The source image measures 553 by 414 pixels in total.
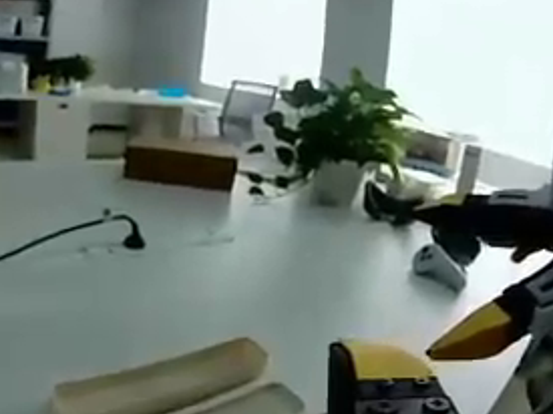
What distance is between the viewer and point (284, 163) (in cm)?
110.3

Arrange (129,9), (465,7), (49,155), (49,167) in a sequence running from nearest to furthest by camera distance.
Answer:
(49,167)
(465,7)
(49,155)
(129,9)

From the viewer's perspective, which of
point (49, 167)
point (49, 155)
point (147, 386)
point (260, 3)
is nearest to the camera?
point (147, 386)

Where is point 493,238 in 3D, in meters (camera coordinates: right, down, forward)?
(0.179, 0.029, 0.311)

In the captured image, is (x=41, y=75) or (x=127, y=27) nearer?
(x=41, y=75)

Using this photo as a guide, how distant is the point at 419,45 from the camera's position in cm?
266.6

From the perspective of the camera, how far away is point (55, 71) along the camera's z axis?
2.947 metres

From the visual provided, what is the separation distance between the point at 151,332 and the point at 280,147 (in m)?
0.715

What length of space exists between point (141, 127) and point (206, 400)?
3.718 metres

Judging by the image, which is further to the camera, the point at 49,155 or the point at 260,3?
the point at 260,3

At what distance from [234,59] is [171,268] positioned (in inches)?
151.18

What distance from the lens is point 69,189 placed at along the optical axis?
0.925 m

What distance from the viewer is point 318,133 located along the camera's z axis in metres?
1.145

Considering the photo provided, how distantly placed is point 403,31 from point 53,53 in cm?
426.2

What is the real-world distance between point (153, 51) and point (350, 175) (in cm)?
483.1

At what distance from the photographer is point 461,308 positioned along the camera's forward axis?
0.697m

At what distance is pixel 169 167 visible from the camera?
1103 millimetres

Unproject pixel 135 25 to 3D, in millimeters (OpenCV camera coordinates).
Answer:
(-1888, -2562, 5347)

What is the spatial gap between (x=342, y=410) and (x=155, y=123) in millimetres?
3777

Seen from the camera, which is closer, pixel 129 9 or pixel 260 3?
pixel 260 3

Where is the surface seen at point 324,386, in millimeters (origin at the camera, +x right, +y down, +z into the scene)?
(68, 207, 467)

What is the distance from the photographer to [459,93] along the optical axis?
8.239ft

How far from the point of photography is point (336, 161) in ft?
3.769
